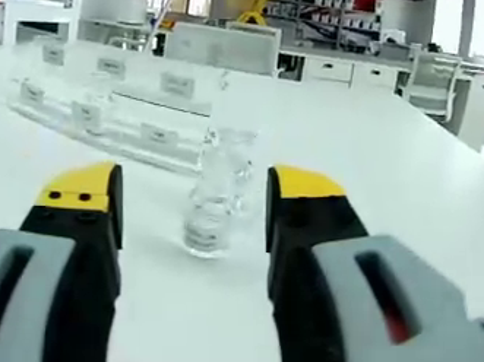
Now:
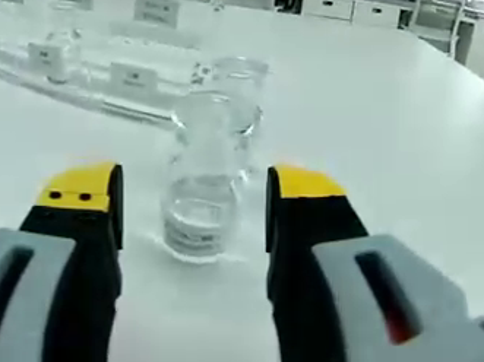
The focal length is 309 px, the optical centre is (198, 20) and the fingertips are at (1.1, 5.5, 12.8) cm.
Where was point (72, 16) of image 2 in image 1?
[108, 84]
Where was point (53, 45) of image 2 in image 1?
[94, 106]
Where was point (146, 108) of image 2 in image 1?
[169, 159]
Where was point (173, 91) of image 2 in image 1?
[189, 147]
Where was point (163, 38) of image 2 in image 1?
[181, 105]
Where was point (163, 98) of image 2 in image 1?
[181, 152]
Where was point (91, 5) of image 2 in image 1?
[124, 76]
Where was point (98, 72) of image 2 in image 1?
[129, 129]
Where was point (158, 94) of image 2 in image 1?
[178, 149]
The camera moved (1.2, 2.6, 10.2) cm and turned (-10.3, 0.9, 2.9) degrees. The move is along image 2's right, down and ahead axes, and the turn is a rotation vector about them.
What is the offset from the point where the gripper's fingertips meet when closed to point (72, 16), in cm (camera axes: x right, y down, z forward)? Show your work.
Match in image 1: (108, 84)
Lens distortion: too large to triangulate
Depth ≈ 33.1 cm
Right of the camera ≈ -14.3 cm
Down from the camera ≈ -0.4 cm
From the fingertips = (right, down, depth) - fingertips = (-14.3, -0.4, 33.1) - (1.1, 5.5, 12.8) = (-15.4, -5.9, 20.3) cm
Would the fingertips close on that exact spot? no
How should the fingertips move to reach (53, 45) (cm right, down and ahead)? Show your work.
Match in image 1: (94, 106)
Lens distortion: too large to triangulate
Depth ≈ 31.2 cm
Right of the camera ≈ -15.9 cm
Down from the camera ≈ 2.9 cm
From the fingertips = (right, down, depth) - fingertips = (-15.9, 2.9, 31.2) - (1.1, 5.5, 12.8) = (-17.0, -2.6, 18.4) cm
Would the fingertips close on that exact spot? no
